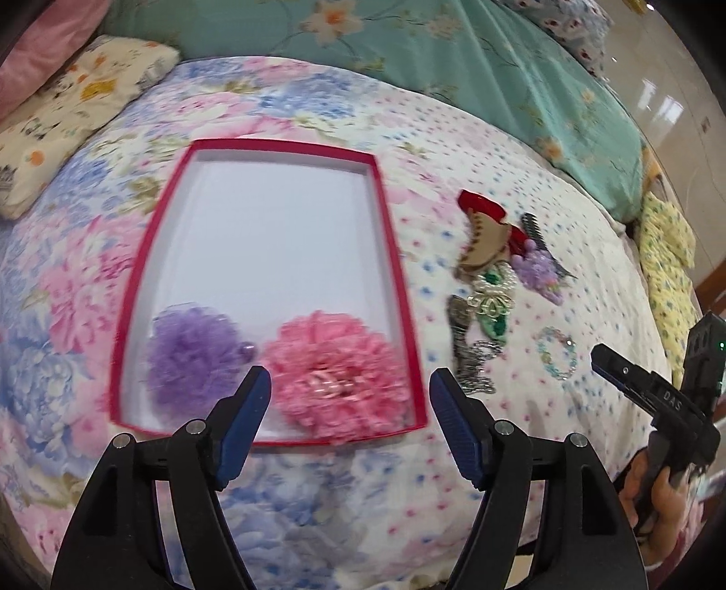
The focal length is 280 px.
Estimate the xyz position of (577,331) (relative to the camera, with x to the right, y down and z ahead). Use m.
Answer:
(0.292, 0.043, 0.270)

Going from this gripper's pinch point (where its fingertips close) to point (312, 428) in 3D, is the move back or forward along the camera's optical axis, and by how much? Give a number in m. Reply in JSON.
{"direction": "forward", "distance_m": 0.020}

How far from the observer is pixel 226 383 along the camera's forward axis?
0.155m

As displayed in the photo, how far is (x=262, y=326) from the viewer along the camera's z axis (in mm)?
200

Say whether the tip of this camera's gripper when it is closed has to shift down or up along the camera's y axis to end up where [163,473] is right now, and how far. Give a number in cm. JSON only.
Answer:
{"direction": "down", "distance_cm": 1.8}

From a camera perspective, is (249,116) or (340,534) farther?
(249,116)

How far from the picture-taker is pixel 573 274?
0.330 m

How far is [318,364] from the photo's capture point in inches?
6.60

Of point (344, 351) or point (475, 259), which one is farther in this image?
point (475, 259)

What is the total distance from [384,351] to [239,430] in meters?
0.124

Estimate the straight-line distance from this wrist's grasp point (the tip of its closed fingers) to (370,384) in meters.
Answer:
0.041

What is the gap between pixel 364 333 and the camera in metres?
0.194

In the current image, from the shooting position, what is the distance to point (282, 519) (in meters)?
0.141

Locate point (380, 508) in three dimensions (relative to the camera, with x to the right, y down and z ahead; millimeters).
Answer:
(22, 152, 160)

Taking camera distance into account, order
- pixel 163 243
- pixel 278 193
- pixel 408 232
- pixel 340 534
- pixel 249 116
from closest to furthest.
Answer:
pixel 340 534
pixel 163 243
pixel 278 193
pixel 408 232
pixel 249 116

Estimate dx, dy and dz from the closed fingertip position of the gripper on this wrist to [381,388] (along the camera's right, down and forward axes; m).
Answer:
(0.020, 0.022, 0.038)

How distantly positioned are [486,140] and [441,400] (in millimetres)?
569

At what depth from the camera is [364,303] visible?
0.233m

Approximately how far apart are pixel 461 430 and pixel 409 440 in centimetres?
12.6

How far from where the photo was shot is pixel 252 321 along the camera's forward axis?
19.9 centimetres

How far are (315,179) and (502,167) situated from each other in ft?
1.300

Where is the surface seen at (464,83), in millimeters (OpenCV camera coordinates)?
(228, -427, 401)

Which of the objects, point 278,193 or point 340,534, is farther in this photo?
point 278,193

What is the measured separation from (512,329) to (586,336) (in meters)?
0.137

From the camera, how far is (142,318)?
0.171m

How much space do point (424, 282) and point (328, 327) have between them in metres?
0.125

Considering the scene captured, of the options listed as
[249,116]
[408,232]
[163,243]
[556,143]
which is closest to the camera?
[163,243]
